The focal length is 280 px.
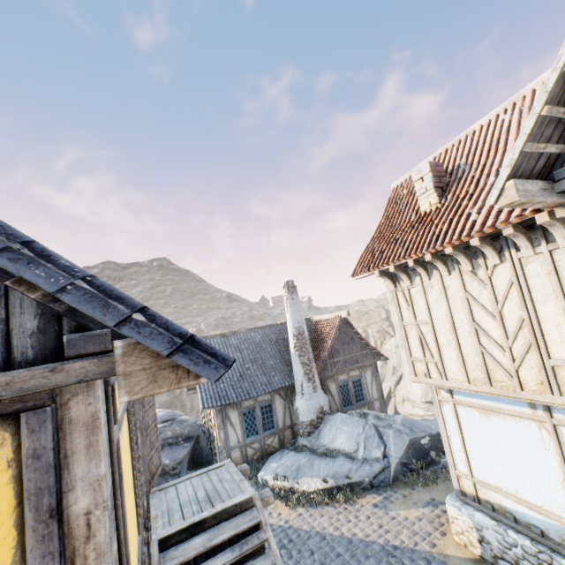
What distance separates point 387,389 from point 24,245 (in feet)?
140

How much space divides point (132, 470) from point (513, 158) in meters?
6.08

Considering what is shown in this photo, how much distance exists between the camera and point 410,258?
20.8 ft

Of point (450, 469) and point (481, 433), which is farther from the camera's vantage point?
point (450, 469)

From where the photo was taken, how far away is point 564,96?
2.96m

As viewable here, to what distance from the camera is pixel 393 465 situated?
10.0 m

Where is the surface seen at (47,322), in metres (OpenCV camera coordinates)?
(-1.32, 0.22, 1.58)

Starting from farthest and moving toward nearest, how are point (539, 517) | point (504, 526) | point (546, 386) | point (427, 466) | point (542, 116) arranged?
point (427, 466)
point (504, 526)
point (539, 517)
point (546, 386)
point (542, 116)

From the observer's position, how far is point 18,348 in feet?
4.94

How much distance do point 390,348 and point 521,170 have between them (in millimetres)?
45502

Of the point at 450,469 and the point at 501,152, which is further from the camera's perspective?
the point at 450,469

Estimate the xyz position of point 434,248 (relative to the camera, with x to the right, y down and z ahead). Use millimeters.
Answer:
(3062, -683, 5680)

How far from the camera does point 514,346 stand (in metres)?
5.04

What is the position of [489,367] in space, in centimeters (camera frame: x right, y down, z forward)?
(401, 165, 547)

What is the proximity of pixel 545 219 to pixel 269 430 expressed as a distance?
13.0m

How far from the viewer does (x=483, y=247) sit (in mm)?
5074

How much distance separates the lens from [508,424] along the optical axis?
5.83m

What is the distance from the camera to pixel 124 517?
2.29 metres

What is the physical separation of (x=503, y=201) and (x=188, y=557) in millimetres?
6612

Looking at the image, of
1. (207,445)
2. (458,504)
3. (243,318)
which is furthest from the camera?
(243,318)

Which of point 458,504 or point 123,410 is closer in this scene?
point 123,410

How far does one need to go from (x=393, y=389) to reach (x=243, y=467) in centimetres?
3640

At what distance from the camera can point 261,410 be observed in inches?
529
